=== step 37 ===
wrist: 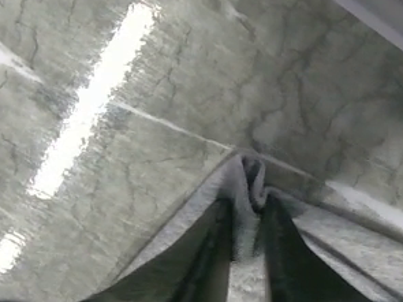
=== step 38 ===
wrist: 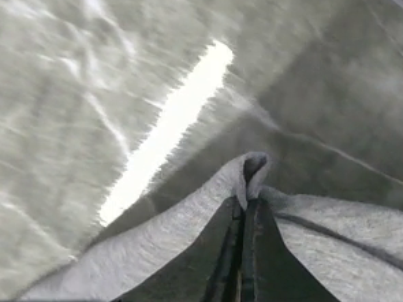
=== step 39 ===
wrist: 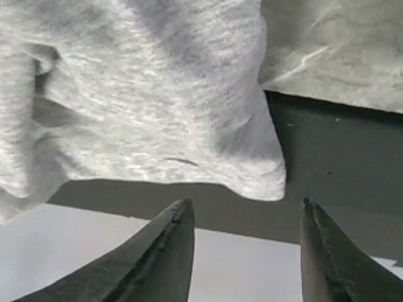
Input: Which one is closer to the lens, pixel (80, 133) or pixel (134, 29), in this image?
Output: pixel (134, 29)
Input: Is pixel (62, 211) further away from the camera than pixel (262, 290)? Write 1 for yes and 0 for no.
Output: 0
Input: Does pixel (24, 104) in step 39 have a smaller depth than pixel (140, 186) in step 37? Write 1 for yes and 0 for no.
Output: 0
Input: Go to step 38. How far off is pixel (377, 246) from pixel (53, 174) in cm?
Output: 13.2
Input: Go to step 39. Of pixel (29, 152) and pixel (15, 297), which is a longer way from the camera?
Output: pixel (15, 297)
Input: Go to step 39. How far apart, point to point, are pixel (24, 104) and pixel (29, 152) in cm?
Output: 2.0
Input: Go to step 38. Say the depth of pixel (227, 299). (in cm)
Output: 8.1
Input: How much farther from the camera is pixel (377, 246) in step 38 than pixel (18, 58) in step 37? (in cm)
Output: 6.0
